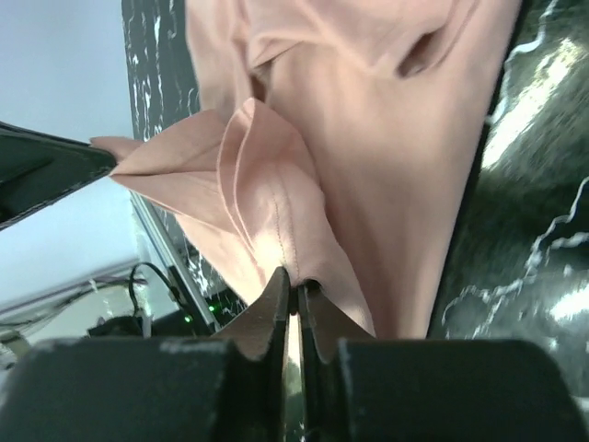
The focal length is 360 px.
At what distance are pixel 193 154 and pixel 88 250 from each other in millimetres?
660

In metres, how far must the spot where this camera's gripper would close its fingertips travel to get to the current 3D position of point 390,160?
0.063

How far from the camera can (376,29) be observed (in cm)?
13.8

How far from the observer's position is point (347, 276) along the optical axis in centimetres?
14.6

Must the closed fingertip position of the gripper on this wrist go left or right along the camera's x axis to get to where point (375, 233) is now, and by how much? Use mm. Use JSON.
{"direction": "right", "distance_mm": 40}

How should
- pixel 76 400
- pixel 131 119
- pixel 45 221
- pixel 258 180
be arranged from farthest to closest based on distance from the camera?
pixel 45 221, pixel 131 119, pixel 258 180, pixel 76 400

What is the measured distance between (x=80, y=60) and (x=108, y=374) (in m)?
0.569

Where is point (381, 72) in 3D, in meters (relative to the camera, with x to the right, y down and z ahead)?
(0.031, -0.056, 0.132)

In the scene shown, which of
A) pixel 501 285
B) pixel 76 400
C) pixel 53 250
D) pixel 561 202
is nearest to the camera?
pixel 76 400

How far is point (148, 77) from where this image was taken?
0.418 m

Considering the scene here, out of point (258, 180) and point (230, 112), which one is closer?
point (258, 180)

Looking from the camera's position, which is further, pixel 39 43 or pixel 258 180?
pixel 39 43

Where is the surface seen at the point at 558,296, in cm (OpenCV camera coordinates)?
(9.4, 2.6, 12.8)

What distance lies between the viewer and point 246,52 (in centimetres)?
21.1

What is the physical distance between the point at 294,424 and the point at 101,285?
850mm

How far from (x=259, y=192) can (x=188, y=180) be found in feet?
0.240

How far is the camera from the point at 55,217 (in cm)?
64.9

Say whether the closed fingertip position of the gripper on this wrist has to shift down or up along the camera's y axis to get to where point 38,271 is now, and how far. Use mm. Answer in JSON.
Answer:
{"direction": "down", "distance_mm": 73}

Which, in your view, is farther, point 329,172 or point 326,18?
point 329,172

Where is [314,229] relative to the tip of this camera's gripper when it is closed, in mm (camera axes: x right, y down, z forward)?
(8, -17, 0)

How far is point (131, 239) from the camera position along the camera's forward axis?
2.665 feet

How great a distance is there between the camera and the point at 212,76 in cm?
25.2

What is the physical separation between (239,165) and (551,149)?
0.126 meters

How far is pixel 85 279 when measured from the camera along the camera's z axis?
0.810 metres

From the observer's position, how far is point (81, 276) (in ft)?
2.630

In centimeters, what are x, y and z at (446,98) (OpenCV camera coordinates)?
(5.3, -4.5, 12.7)
